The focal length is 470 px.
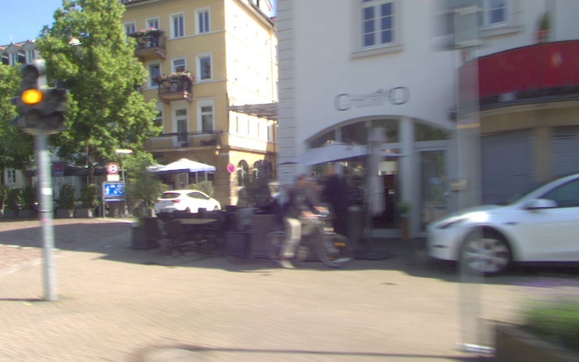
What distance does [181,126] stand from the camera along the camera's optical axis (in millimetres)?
33582

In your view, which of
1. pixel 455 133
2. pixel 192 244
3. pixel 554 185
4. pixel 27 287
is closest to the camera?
pixel 27 287

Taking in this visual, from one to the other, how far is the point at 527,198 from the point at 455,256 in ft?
7.36

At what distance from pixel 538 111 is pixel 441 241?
3.34 metres

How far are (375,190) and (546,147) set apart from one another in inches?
127

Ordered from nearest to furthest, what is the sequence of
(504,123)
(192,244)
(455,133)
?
(504,123) → (455,133) → (192,244)

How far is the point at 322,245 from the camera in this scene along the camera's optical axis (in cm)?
876

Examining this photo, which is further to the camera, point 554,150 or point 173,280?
point 554,150

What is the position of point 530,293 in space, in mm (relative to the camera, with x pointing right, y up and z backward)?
(3343, -1508, -6679)

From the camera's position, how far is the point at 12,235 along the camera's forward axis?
15056 millimetres

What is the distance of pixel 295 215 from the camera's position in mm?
8821

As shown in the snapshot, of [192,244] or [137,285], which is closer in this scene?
[137,285]

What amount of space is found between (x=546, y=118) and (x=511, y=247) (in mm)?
2837

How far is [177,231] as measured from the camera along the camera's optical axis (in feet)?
34.5

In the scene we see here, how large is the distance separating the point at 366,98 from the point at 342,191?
4.59 m

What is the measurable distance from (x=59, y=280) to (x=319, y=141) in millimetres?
9281

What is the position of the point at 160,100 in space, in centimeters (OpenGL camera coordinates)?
(-934, 556, -3338)

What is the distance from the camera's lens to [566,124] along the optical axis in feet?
29.8

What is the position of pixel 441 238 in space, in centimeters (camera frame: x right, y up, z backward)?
(257, -94, -807)

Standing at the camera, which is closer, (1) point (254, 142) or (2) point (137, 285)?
(2) point (137, 285)

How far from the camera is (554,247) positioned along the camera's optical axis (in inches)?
292

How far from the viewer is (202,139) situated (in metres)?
32.3

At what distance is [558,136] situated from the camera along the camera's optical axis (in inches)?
366
